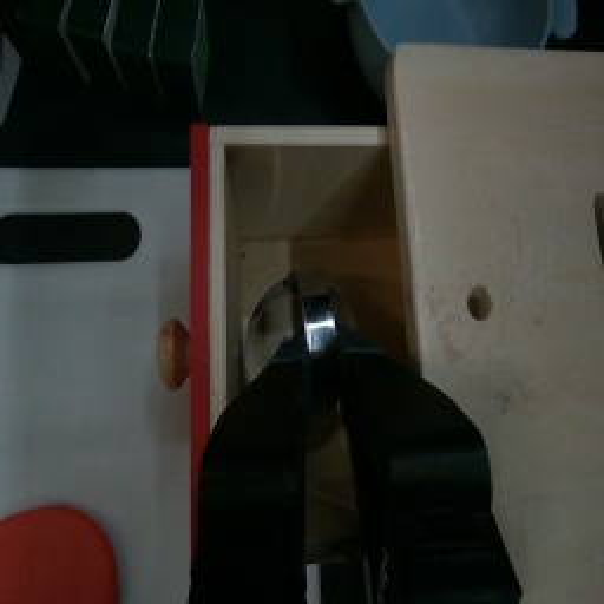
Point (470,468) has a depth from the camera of 71 mm.
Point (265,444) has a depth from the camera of 74 mm.
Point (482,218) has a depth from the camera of 123 mm.
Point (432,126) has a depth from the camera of 127 mm.
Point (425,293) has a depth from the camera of 116 mm.
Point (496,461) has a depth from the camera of 110 mm.
